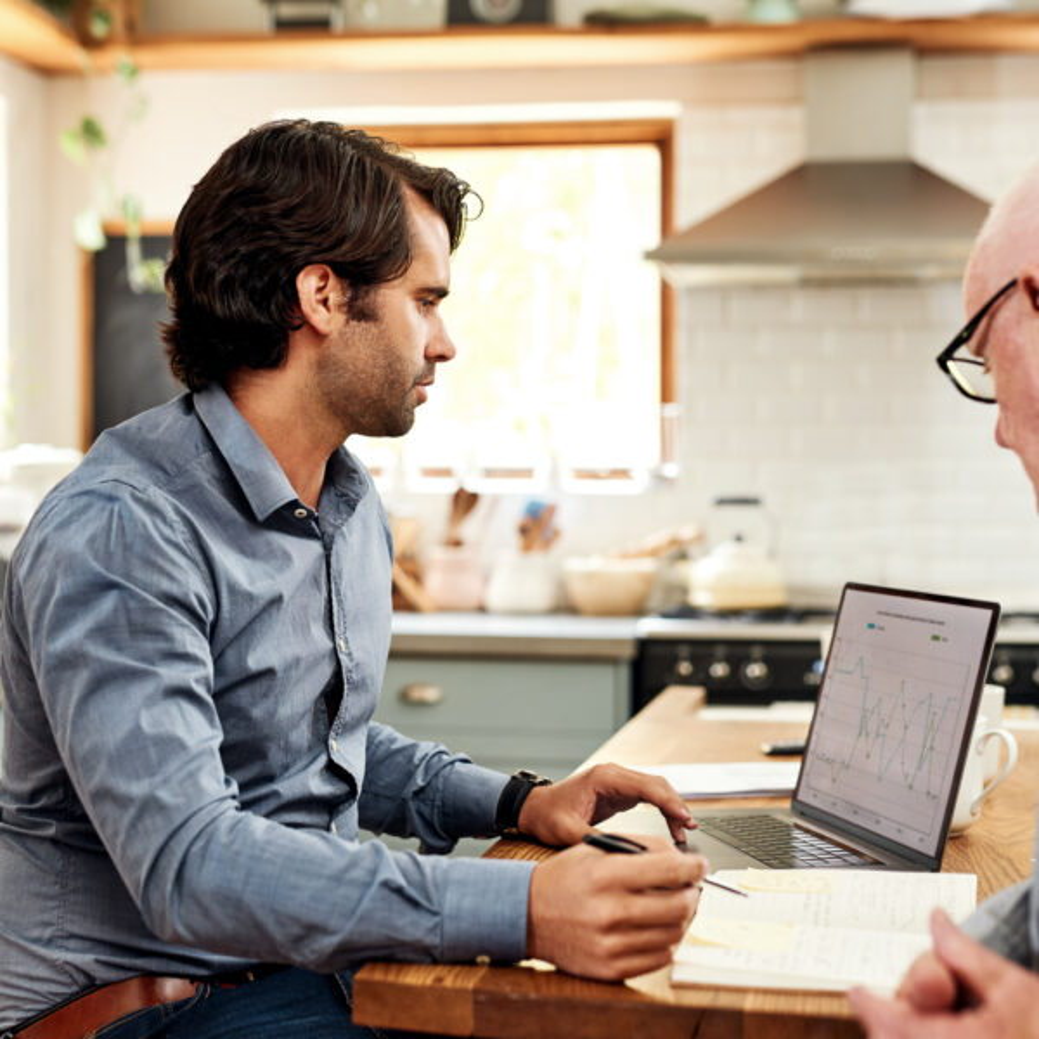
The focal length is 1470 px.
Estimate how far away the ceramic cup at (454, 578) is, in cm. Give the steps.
Opposite edges: (454, 546), (454, 611)
True span: about 19.3 cm
Apparent span = 611 - 546 = 65 px
Distance = focal length * true span / apparent span = 1470 * 19.3 / 65 = 436.5 cm
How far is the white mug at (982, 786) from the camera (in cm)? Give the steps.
Opposite edges: (983, 720), (952, 834)
True span: about 14.6 cm
Apparent span = sqrt((983 - 952)^2 + (834 - 720)^2) = 118 px
Distance = focal length * true span / apparent span = 1470 * 14.6 / 118 = 181.9 cm
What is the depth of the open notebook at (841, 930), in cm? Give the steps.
Opposite edges: (698, 904), (974, 909)
True span: about 25.5 cm
Apparent span = sqrt((974 - 698)^2 + (909 - 904)^2) = 276 px
Distance = focal length * true span / apparent span = 1470 * 25.5 / 276 = 135.8 cm
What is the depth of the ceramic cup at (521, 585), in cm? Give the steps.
Opposite edges: (485, 586), (558, 586)
True span: about 21.4 cm
Apparent span = 558 - 485 = 73 px
Distance = focal length * true span / apparent span = 1470 * 21.4 / 73 = 430.9 cm
